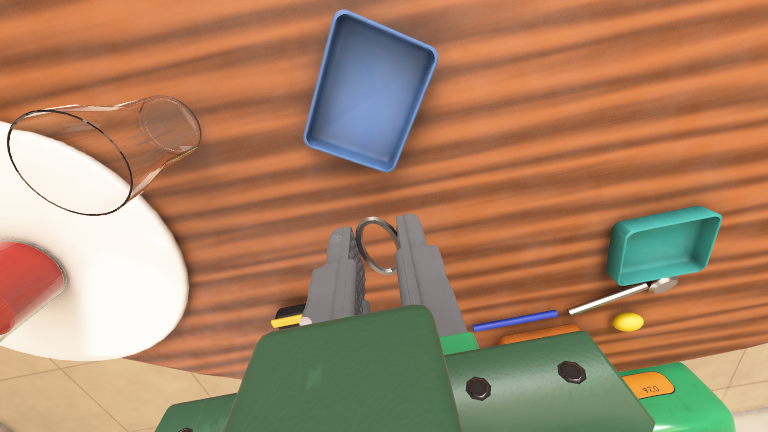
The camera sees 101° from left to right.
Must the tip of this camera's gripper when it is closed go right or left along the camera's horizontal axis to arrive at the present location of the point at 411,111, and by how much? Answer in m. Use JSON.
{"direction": "right", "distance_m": 0.033}

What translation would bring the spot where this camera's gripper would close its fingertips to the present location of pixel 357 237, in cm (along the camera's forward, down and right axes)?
(-0.7, -0.4, -1.0)

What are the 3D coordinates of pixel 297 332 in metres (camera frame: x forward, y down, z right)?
(0.054, 0.020, -0.015)

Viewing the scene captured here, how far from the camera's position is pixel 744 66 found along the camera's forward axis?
0.374 metres

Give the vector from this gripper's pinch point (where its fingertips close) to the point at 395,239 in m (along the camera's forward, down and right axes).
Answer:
(-0.006, -0.003, 0.008)

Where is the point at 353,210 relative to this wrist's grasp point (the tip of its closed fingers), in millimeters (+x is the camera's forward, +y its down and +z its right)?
(280, -22, -39)

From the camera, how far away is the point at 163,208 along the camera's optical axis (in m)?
0.424

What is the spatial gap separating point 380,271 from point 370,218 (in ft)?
0.099

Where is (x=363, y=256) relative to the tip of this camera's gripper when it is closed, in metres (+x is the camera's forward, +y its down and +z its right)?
(-0.002, 0.006, -0.008)

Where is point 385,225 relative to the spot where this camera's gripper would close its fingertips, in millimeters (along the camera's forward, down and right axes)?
(-9, -10, 3)

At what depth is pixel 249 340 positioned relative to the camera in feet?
1.786

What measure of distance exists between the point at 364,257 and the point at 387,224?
2.1cm

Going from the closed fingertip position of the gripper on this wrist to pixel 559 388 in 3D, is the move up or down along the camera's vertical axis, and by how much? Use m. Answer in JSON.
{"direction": "down", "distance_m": 0.017}

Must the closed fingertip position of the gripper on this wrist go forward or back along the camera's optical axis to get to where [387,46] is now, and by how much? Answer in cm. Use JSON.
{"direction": "forward", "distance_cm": 18.5}

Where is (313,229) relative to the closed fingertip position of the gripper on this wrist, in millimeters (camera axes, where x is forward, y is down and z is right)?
(291, 5, -97)

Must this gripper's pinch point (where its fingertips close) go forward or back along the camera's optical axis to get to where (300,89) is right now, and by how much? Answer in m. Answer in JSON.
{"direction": "forward", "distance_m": 0.205}

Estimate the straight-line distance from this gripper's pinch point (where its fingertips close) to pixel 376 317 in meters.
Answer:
0.104

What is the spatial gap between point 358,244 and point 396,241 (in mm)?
18

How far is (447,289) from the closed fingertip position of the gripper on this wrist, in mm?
62

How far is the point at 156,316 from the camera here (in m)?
0.487
